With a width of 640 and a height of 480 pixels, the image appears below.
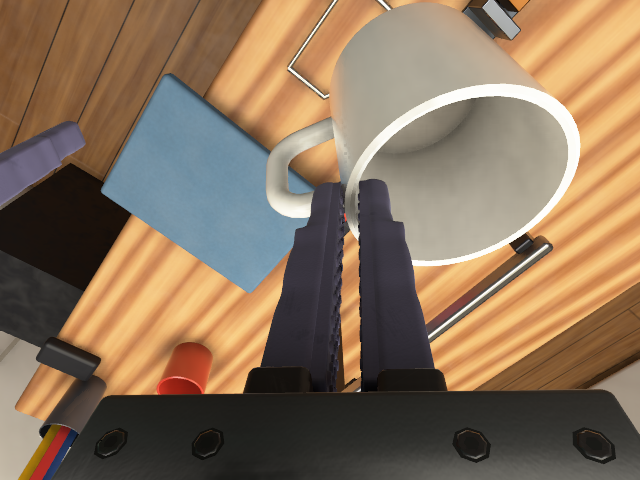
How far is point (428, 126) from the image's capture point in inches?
9.05

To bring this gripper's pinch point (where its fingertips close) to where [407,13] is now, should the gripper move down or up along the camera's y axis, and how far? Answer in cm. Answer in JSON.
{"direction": "up", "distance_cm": 8.3}

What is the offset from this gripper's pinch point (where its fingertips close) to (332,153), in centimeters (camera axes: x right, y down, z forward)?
(0.4, -10.1, 37.3)

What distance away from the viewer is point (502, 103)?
0.19 meters

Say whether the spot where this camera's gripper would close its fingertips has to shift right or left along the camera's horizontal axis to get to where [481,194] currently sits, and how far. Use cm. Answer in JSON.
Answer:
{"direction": "right", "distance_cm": 6.8}

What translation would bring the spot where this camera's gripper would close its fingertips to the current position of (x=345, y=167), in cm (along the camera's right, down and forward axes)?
(-0.3, -1.1, -1.3)

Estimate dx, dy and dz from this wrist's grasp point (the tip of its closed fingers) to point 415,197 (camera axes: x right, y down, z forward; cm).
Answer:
(3.9, -0.6, 4.9)

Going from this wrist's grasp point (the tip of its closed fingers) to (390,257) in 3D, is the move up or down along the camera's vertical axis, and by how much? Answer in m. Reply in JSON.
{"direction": "down", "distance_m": 0.022}

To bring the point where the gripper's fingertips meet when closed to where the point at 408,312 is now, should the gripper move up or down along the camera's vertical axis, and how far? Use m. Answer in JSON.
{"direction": "down", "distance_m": 0.034}

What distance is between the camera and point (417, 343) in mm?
82

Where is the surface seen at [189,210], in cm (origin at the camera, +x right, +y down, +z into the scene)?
(-18.2, -4.1, 55.2)

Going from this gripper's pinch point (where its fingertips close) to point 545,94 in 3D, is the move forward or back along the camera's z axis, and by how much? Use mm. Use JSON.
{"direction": "back", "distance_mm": 39}

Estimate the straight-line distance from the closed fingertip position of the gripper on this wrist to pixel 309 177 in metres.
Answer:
0.40

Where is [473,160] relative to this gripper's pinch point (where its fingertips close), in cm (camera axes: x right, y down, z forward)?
(6.9, -2.5, 4.5)

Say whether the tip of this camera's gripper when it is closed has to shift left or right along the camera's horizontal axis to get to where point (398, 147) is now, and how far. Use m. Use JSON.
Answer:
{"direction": "right", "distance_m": 0.034}

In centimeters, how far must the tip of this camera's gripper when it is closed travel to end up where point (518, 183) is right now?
8.0

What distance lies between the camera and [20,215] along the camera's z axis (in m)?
1.06

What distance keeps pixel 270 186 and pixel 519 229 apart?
11.3 cm

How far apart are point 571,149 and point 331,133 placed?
108mm

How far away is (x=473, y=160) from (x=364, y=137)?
9.7 centimetres
